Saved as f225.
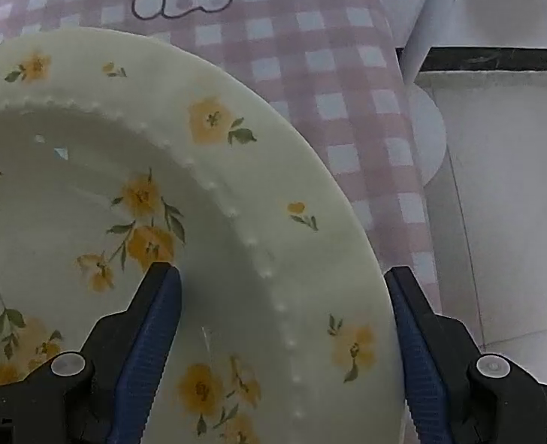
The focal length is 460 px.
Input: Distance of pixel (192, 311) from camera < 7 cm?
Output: No.
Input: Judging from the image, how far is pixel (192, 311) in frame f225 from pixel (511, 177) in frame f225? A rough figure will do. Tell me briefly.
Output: Straight line: 100 cm.
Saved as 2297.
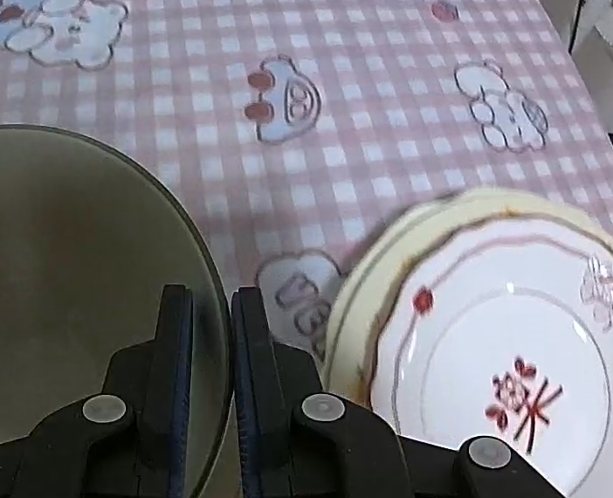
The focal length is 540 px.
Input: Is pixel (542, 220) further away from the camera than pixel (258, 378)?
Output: Yes.
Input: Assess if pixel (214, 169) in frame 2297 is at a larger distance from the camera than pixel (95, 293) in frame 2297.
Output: Yes.
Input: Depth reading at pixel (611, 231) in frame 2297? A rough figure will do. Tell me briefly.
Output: I'd say 33 cm.
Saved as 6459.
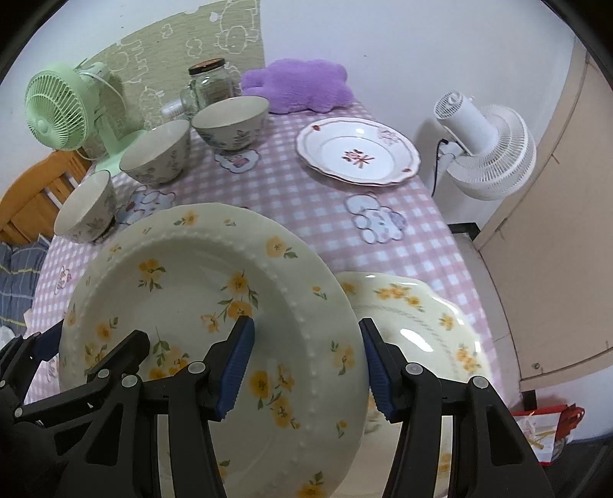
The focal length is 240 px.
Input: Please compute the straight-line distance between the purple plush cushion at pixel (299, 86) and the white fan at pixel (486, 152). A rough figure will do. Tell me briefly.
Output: 45 cm or so.
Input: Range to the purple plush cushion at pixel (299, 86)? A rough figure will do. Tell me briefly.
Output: That's 36 cm.
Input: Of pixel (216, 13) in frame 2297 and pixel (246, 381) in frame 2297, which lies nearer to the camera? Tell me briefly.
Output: Should be pixel (246, 381) in frame 2297.
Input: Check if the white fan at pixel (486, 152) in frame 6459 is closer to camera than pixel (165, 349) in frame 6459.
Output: No.
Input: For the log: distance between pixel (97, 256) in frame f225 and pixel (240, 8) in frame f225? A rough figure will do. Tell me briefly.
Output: 14 cm
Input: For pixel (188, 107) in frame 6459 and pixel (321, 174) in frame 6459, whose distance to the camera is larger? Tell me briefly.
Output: It would be pixel (188, 107) in frame 6459.
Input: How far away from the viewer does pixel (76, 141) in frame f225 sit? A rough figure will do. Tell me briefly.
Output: Around 12 cm.
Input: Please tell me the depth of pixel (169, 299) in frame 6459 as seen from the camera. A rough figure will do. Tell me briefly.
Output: Maybe 13 cm.
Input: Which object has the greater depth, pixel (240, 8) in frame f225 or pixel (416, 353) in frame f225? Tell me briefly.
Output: Pixel (240, 8) in frame f225 lies farther out.
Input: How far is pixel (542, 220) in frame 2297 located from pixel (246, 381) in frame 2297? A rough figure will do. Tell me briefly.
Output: The distance is about 22 cm.
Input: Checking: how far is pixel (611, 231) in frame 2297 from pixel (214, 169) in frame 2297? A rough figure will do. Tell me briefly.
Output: 27 cm or so.
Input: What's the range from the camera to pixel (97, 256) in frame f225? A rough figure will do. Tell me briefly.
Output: 13 cm, roughly.
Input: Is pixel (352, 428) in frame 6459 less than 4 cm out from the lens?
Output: No.
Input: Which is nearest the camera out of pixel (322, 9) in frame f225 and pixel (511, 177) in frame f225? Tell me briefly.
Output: Pixel (322, 9) in frame f225, by the look of it.
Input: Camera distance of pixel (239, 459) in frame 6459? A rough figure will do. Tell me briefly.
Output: 9 cm, roughly.
